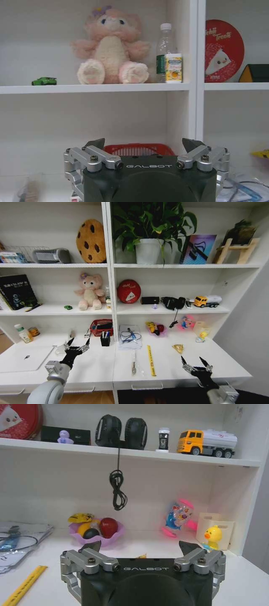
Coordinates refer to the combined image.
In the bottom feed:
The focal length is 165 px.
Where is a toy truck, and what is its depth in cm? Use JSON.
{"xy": [206, 442], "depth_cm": 56.2}
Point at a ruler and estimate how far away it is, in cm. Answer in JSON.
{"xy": [25, 586], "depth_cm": 38.0}
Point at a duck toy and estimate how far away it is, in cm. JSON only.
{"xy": [214, 537], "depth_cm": 53.8}
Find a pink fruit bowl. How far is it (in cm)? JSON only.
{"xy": [97, 528], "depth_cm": 65.1}
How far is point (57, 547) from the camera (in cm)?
57.5
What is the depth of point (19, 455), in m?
0.650
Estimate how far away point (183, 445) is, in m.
0.558
